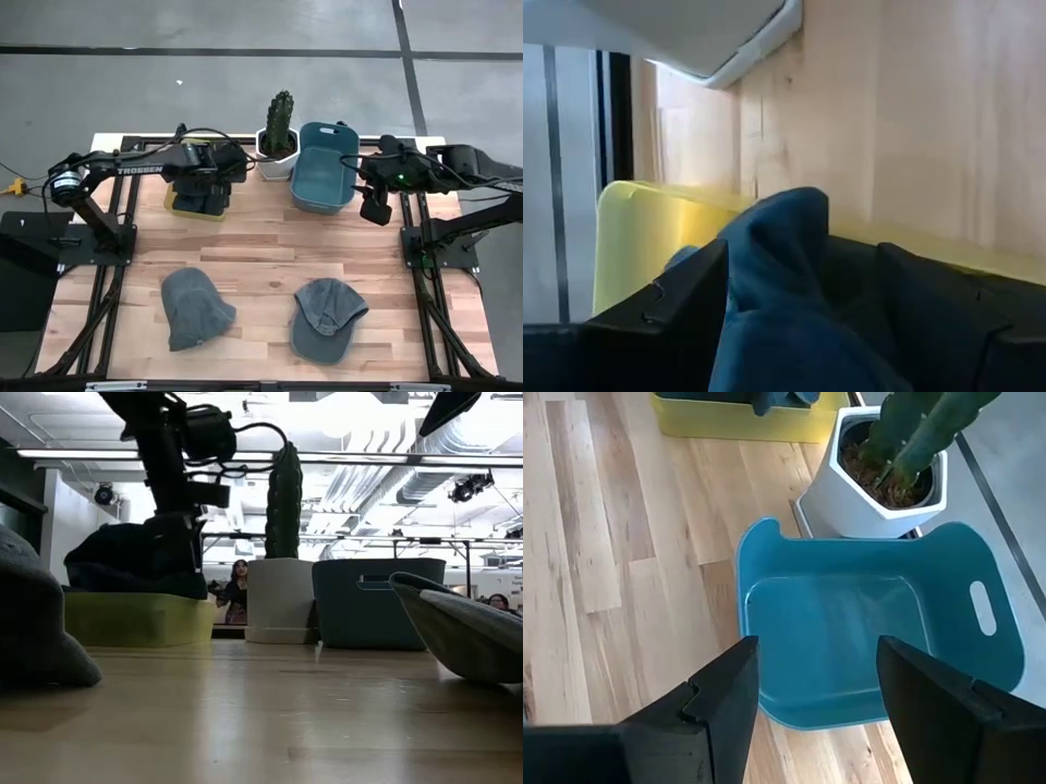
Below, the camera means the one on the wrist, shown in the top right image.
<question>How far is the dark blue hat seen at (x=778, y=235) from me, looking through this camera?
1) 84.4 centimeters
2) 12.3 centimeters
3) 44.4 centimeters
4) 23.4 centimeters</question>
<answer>2)</answer>
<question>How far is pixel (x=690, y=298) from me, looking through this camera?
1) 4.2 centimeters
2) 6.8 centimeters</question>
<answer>2)</answer>
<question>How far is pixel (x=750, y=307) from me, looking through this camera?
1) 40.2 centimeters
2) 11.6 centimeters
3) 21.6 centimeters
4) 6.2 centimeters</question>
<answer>2)</answer>
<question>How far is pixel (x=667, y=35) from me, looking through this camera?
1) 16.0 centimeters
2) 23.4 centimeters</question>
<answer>1)</answer>
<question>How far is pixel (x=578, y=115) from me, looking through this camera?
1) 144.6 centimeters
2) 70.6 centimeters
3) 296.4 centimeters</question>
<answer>1)</answer>
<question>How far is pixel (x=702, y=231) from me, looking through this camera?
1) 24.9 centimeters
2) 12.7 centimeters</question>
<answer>1)</answer>
